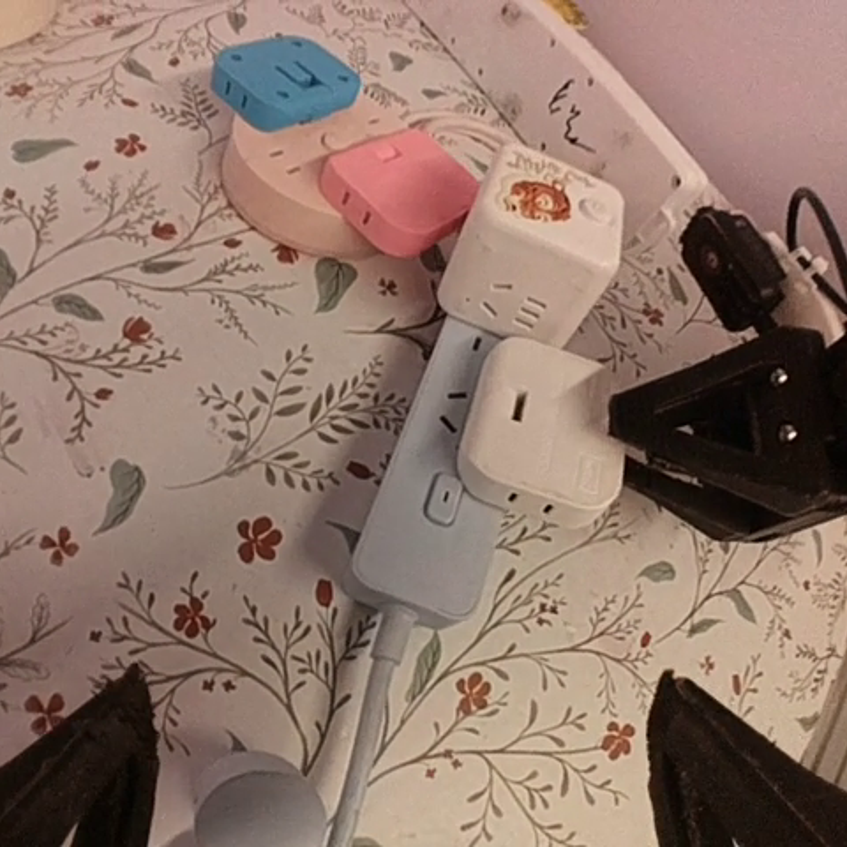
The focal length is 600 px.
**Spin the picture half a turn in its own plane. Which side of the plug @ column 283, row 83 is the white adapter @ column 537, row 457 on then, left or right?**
left

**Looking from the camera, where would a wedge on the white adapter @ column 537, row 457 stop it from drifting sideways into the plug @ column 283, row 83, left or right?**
left

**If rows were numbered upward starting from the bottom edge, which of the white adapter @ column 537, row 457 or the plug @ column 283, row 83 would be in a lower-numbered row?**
the white adapter

